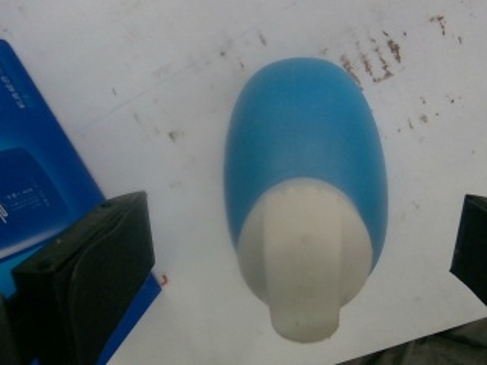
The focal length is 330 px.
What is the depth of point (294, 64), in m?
0.108
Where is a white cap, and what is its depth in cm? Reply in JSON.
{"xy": [305, 242], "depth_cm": 7.2}
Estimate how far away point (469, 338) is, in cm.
39.7
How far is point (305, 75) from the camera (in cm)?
10.3
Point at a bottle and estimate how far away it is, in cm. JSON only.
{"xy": [305, 174], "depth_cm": 8.9}
